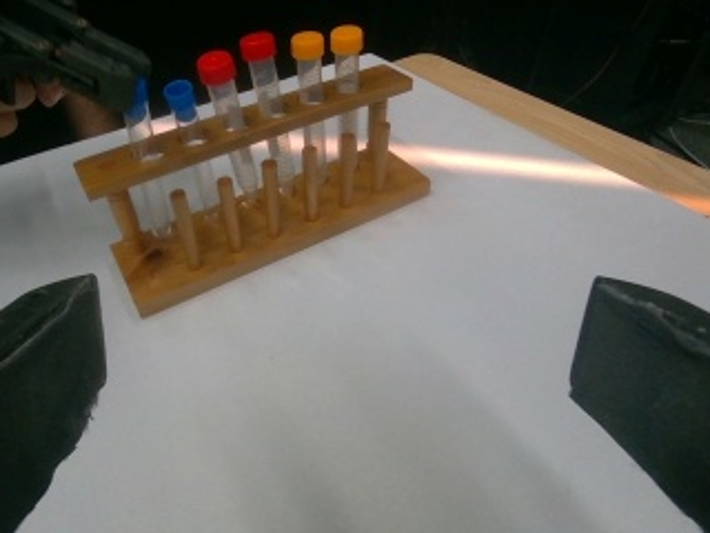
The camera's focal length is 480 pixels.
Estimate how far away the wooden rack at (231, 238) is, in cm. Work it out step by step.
Actual span ≈ 19.6 cm
Edge pixels: (123, 234), (388, 128)
Span in the image = √((388 − 123)² + (234 − 128)²) = 285 px
Distance = focal length × actual span / span in the image = 480 × 19.6 / 285 = 33.0 cm
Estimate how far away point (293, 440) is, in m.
0.248
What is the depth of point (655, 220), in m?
0.347
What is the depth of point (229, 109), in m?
0.301
